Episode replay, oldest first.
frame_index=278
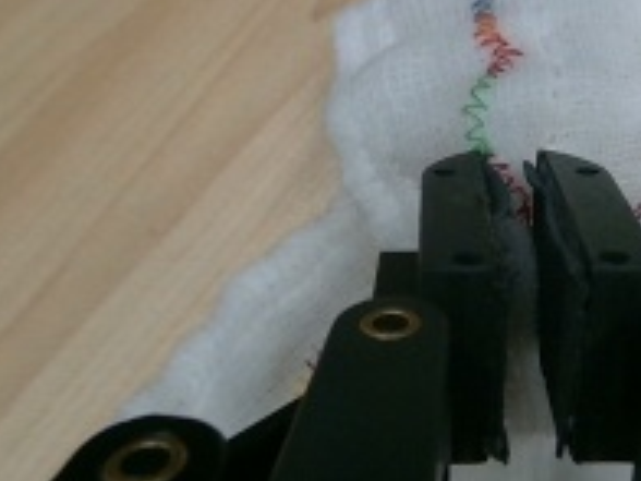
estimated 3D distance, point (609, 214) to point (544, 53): 0.032 meters.
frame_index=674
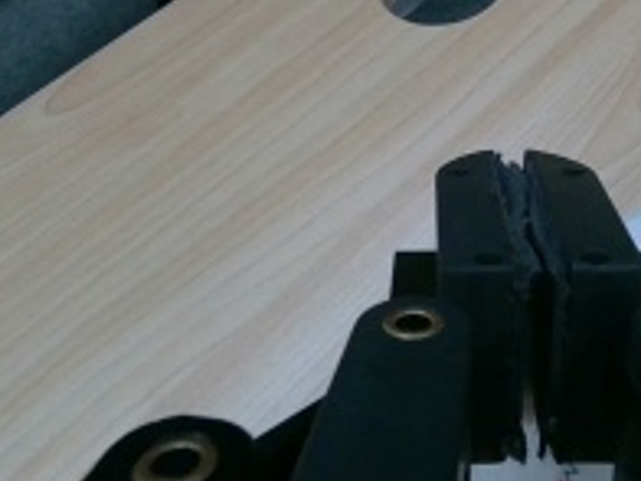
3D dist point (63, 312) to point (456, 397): 0.193 meters.
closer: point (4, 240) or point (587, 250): Point (587, 250).
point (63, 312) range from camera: 0.236 meters.
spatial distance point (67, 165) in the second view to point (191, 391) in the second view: 0.106 meters.
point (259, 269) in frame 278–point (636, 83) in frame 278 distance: 0.078 meters.
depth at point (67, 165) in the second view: 0.272 meters.
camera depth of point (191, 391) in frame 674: 0.209 meters.
